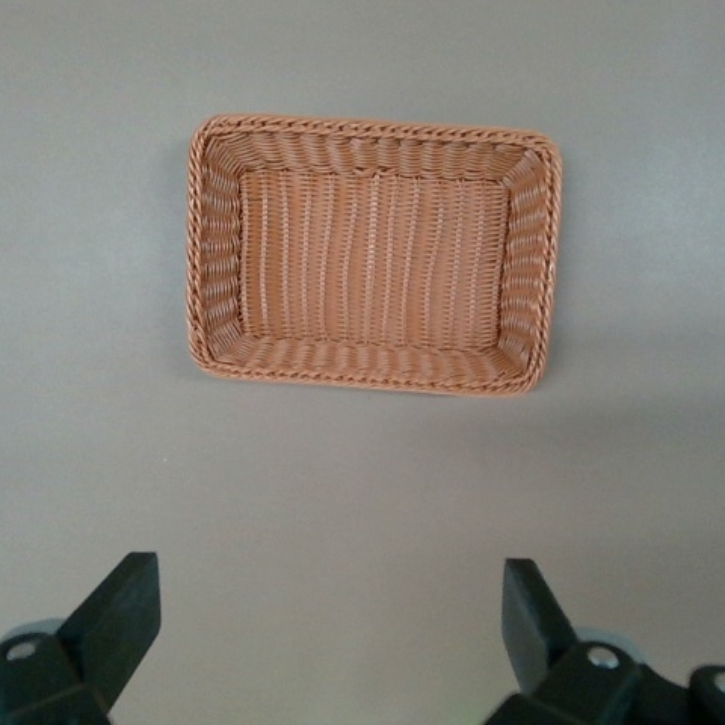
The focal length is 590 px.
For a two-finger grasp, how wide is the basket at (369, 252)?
0.246 meters
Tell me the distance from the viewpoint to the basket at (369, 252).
0.602 meters
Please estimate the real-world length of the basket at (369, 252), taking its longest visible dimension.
0.344 meters
